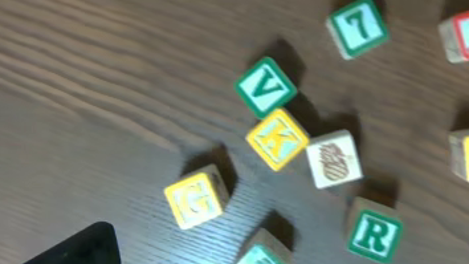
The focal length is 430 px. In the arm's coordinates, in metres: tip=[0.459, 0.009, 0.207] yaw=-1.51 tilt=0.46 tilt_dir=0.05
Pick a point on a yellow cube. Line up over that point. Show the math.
Yellow cube: pixel (277, 139)
Going straight down, the gripper lands at: (295, 150)
Gap right in the picture ≈ -0.012 m
Gap up in the picture ≈ 0.007 m
Picture right, in the arm's axes = (cos(yaw), sin(yaw)) = (cos(-1.51), sin(-1.51)) = (0.061, -0.998)
Picture up, in the arm's axes = (-sin(yaw), cos(yaw)) = (0.998, 0.061)
Move = gap right * picture right + gap up * picture up = -0.012 * (0.061, -0.998) + 0.007 * (0.998, 0.061) = (0.006, 0.012) m
New position = tip + move = (0.459, 0.009) + (0.006, 0.012) = (0.465, 0.021) m
Length of the move = sqrt(0.006^2 + 0.012^2) = 0.013 m
Already lined up (within 0.02 m)? 0.013 < 0.02, so yes
